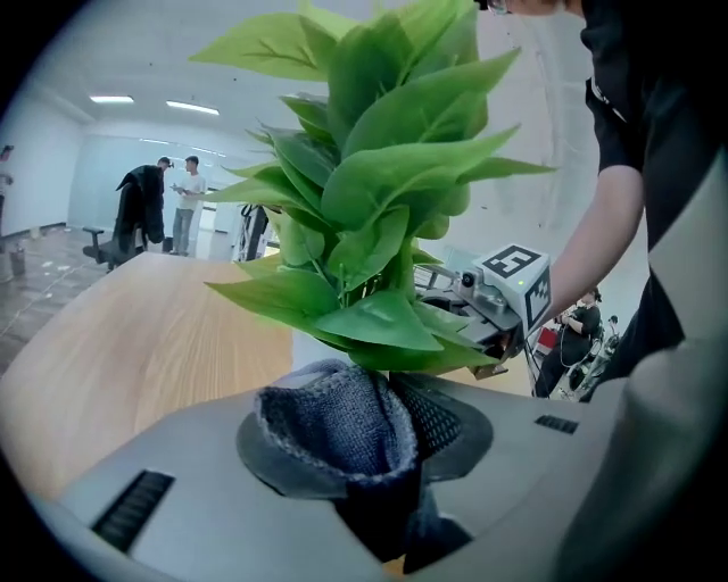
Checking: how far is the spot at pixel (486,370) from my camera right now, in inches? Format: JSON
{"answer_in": 7.2}
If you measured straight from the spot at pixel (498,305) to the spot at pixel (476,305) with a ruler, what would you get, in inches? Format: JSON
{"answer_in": 1.1}
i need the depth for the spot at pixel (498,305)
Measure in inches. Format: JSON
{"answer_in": 6.5}
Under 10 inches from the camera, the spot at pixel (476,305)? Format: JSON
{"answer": true}
